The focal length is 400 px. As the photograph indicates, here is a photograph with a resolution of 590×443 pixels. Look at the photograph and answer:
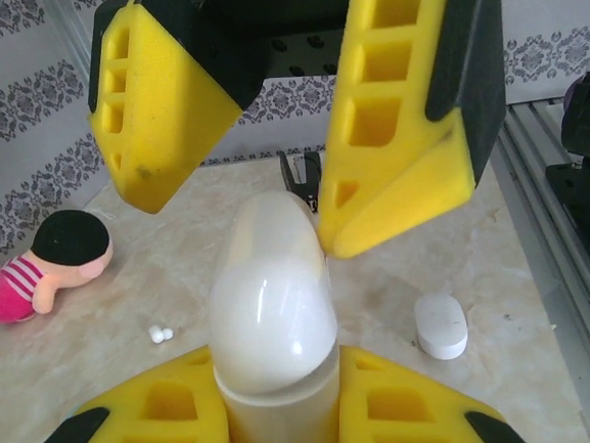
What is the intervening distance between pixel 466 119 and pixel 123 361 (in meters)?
0.440

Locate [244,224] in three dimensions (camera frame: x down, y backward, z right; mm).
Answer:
(1, -84, -11)

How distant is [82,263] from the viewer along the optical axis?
0.510 metres

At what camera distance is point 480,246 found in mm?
440

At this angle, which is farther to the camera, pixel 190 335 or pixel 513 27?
pixel 513 27

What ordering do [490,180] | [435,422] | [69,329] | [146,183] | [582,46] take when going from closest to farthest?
[435,422]
[146,183]
[69,329]
[490,180]
[582,46]

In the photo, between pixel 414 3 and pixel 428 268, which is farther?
pixel 428 268

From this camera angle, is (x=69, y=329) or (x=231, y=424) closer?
(x=231, y=424)

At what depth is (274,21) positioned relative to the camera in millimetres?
142

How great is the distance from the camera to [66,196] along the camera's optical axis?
72.2 centimetres

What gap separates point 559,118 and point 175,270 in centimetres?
60.3

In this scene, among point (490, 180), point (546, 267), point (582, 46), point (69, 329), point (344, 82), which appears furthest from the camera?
point (582, 46)

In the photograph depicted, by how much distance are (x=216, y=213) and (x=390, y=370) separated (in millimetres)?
564

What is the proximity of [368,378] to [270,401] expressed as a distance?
0.072 feet

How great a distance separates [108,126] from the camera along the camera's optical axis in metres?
0.131

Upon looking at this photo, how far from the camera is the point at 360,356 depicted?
0.273ft

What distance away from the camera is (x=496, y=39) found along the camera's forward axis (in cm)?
8.5

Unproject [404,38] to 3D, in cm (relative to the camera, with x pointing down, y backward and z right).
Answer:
(-3.5, -7.8, 2.1)

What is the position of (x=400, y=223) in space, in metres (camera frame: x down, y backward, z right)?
(0.000, -0.092, 0.024)

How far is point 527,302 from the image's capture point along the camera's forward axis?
37.0 cm

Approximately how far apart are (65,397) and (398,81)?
0.460m

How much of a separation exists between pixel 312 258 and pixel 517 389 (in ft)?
1.033

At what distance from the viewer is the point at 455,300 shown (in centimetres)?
35.8
